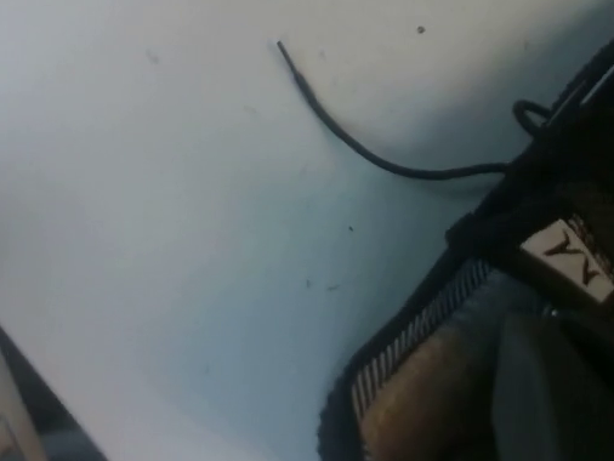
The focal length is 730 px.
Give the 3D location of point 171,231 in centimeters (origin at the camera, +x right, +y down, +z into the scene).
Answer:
(-6.5, 0.0, 34.8)

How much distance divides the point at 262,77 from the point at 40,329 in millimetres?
164

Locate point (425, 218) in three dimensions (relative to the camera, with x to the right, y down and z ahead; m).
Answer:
(0.053, -0.005, 0.330)

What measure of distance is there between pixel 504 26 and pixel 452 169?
7.1 centimetres

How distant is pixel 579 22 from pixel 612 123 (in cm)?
8.1

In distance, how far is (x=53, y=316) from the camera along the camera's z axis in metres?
0.351

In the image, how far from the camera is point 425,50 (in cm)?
34.3

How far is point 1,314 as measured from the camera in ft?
1.163

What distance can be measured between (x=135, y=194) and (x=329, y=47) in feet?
0.386

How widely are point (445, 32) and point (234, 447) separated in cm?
21.3

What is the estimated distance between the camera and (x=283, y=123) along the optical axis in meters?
0.348

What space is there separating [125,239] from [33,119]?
0.271 ft

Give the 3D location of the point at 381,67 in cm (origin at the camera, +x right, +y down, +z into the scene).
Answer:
(3.5, -7.7, 34.5)

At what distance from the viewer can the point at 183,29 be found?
1.193 ft

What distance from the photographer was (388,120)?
13.39 inches

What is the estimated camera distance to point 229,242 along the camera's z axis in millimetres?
342

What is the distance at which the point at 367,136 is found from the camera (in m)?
0.341

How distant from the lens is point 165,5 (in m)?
0.368
